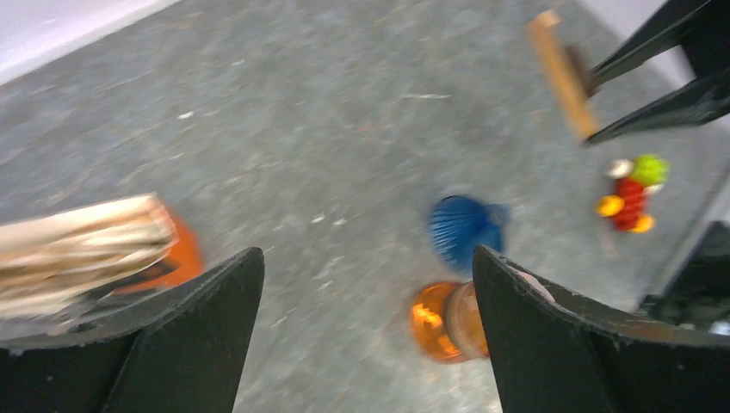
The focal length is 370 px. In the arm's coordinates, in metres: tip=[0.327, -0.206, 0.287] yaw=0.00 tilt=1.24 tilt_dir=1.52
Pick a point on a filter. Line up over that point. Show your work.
Filter: at (467, 221)
Going straight down, the gripper lands at: (330, 311)
Offset right in the picture ≈ 0.164 m
Offset up in the picture ≈ 0.106 m
Picture right, in the arm's axes = (cos(yaw), sin(yaw)) = (cos(0.00), sin(0.00)) = (1.000, 0.000)
Picture up, in the arm's axes = (-sin(yaw), cos(yaw)) = (0.000, 1.000)
Move = offset right × picture right + offset up × picture up = 0.164 × (1.000, 0.000) + 0.106 × (0.000, 1.000) = (0.164, 0.106) m
Target = tip + move = (0.327, -0.206) + (0.164, 0.106) = (0.491, -0.100) m
Length of the move = √(0.164² + 0.106²) = 0.195 m
Lined up already (within 0.02 m)? 0.195 ≥ 0.02, so no
